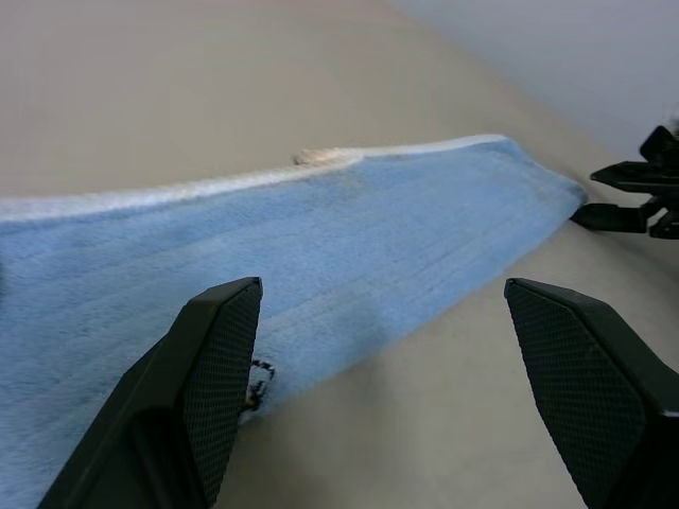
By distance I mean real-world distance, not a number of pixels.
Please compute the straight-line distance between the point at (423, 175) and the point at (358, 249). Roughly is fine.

11 cm.

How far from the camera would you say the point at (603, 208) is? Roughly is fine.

35 cm.

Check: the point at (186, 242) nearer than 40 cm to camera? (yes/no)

Yes.

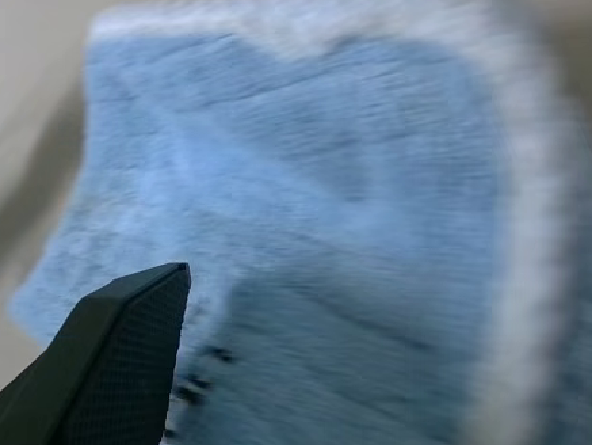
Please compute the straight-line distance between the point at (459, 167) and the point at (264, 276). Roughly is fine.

5 cm.

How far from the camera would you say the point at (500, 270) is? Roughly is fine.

7 cm.

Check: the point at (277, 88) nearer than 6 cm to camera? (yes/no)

No.

